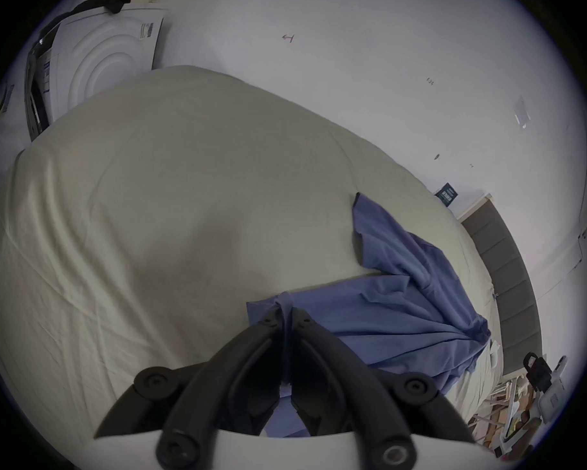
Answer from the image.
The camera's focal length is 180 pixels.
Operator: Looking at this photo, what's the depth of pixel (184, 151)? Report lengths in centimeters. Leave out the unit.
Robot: 22.6
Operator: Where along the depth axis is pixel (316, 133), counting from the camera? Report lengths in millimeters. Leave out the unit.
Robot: 478
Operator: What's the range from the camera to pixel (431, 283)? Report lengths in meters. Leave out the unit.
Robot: 0.265
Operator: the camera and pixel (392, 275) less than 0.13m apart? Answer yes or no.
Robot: no
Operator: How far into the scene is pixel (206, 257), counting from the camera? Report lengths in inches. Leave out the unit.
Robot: 6.6
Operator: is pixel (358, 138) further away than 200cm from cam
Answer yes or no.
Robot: no
